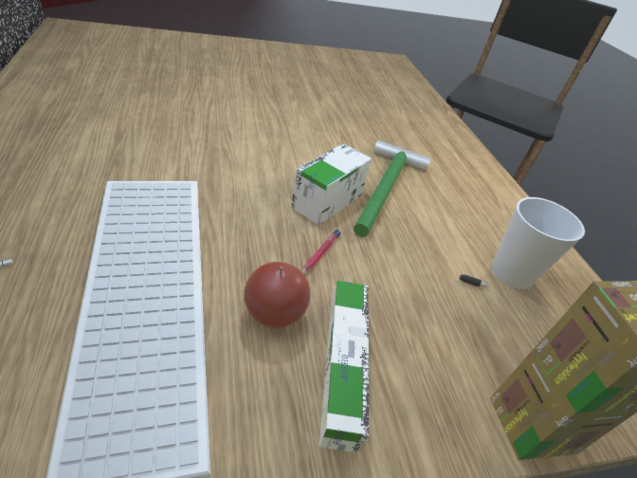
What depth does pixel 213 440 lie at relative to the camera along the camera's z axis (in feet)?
1.328

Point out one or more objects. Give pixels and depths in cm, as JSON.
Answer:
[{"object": "pencil", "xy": [320, 252], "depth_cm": 60.3}, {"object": "hammer", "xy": [387, 182], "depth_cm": 73.7}, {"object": "keyboard", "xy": [138, 343], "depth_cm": 45.0}, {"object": "box", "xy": [330, 183], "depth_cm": 61.8}]

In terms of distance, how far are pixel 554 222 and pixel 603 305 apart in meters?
0.306

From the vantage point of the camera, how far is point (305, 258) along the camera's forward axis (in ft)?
1.983

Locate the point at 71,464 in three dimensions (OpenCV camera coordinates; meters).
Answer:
(-0.208, 0.189, 0.359)

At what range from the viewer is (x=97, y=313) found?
466 mm

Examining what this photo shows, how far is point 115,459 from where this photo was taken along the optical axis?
0.365 meters

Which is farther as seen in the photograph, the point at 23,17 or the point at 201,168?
the point at 23,17

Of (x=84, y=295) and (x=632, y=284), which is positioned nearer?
(x=632, y=284)

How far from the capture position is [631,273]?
5.983 feet

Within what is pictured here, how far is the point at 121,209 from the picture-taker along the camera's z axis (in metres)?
0.597

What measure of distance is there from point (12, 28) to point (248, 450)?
1030 mm

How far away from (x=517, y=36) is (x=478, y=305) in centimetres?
169.7

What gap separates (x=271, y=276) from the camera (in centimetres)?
47.4

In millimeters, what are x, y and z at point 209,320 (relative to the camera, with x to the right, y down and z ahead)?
(-128, 95, 503)

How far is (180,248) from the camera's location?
557mm

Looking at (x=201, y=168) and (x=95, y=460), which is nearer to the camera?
(x=95, y=460)

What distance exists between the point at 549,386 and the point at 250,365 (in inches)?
11.76
